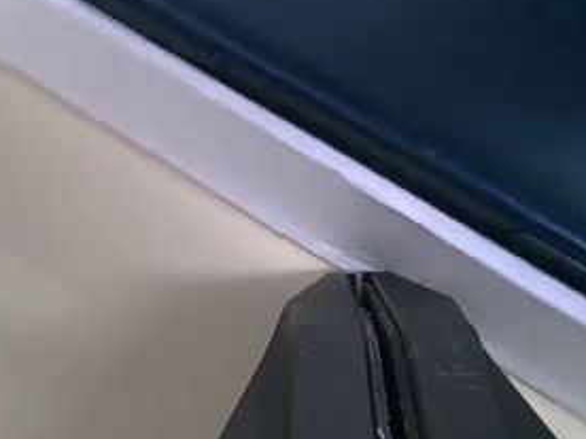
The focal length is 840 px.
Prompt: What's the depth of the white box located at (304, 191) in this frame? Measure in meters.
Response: Around 0.094 meters.

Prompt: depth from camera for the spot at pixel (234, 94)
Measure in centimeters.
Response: Around 9.0 centimeters.

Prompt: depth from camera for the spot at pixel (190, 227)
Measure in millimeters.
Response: Around 104 millimeters.

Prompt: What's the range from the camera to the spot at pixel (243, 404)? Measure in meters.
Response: Around 0.073 meters.

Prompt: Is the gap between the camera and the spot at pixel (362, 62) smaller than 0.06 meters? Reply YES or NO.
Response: NO.

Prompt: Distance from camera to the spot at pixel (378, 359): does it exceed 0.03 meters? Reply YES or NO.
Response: YES.

